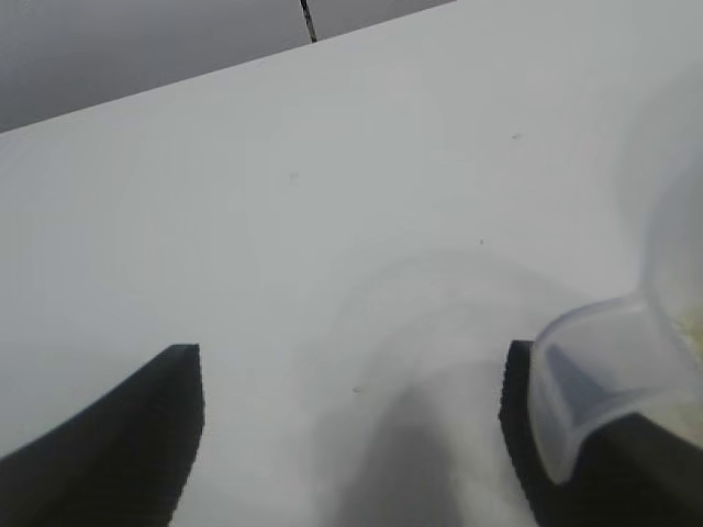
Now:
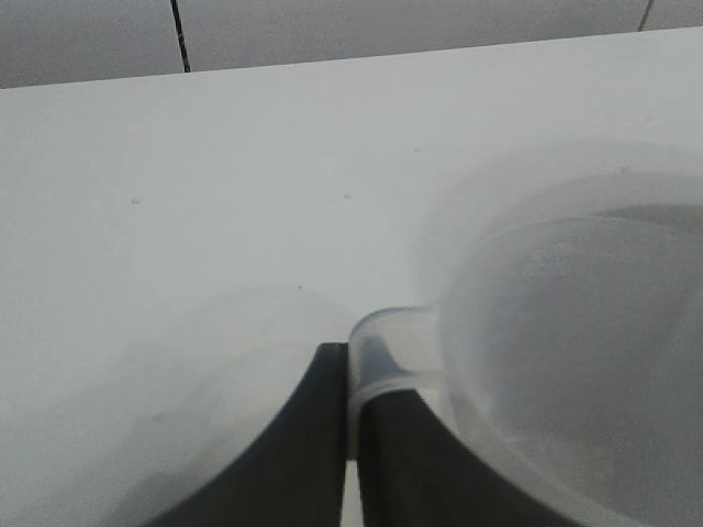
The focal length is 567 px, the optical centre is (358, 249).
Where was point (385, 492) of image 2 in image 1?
on the gripper
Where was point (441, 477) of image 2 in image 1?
on the gripper
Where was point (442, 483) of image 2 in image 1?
on the gripper
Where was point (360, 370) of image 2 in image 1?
on the gripper
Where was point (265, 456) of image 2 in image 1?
on the gripper
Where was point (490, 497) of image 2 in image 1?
on the gripper
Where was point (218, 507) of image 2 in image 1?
on the gripper
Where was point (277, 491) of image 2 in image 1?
on the gripper
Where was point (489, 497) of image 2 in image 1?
on the gripper
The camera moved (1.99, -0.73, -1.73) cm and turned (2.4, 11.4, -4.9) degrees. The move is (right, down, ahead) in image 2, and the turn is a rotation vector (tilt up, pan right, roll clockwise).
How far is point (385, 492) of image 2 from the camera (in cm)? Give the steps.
Same point in image 1: it moves with the camera, so can't triangulate
Depth by eye ≈ 6.8 cm
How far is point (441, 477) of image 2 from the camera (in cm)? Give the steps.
Same point in image 1: it moves with the camera, so can't triangulate
Depth by eye ≈ 7.1 cm
